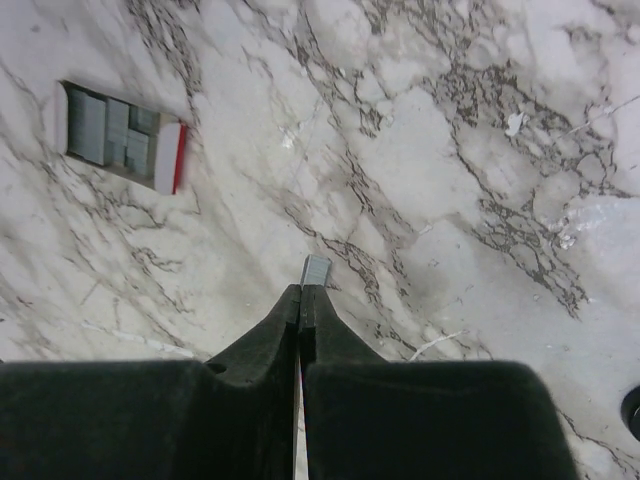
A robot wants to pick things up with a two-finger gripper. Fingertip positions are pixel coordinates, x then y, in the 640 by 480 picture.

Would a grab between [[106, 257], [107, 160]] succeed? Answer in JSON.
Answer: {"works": false, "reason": "finger_hits_object"}

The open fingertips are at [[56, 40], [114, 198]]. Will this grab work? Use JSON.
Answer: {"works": false, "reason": "slips"}

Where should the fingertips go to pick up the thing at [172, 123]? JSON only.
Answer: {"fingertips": [[117, 189], [122, 75]]}

